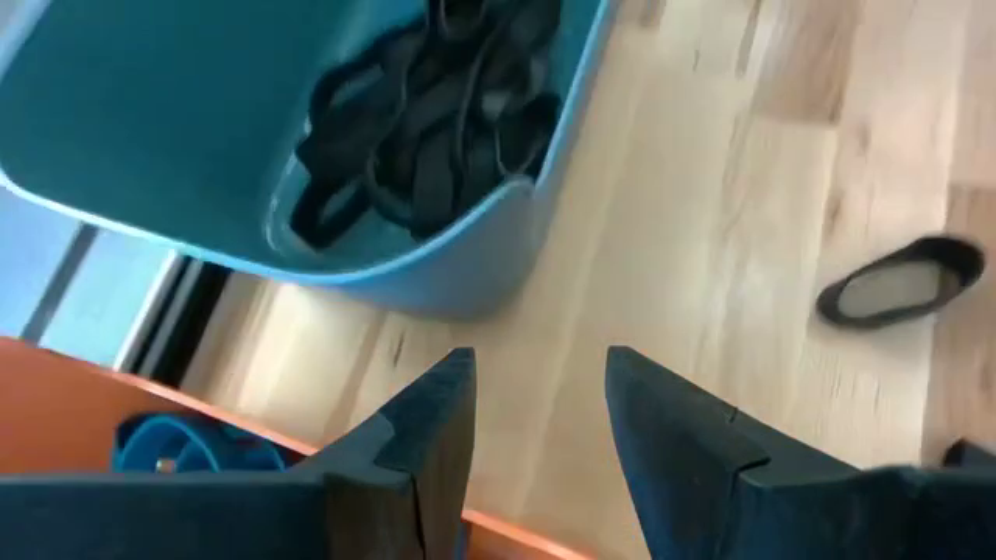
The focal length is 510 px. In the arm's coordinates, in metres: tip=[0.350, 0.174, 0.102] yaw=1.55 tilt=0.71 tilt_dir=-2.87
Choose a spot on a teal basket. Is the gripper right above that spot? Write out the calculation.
Teal basket: pixel (157, 87)
Going straight down, the gripper lands at: (589, 413)
Offset right in the image ≈ -0.167 m
Offset up in the image ≈ 0.130 m
Image right, in the arm's axes = (cos(yaw), sin(yaw)) = (cos(1.55), sin(1.55)) = (0.021, 1.000)
Image up, in the arm's axes = (-sin(yaw), cos(yaw)) = (-1.000, 0.021)
Move = offset right * image right + offset up * image up = -0.167 * (0.021, 1.000) + 0.130 * (-1.000, 0.021) = (-0.134, -0.164) m
Goal = tip + move = (0.350, 0.174) + (-0.134, -0.164) = (0.216, 0.010) m
Length of the move = sqrt((-0.134)^2 + (-0.164)^2) = 0.212 m
Lined up (within 0.02 m)? 0.212 >= 0.02, so no
